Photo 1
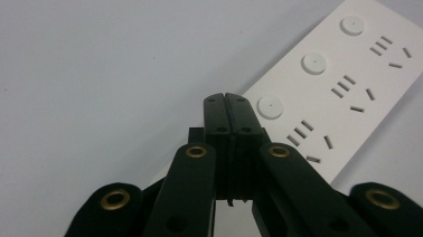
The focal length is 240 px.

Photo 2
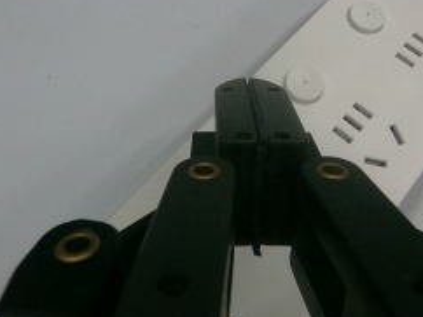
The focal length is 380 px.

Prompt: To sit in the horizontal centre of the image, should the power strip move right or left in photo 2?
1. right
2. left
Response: 2

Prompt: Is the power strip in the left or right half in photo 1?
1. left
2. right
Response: 2

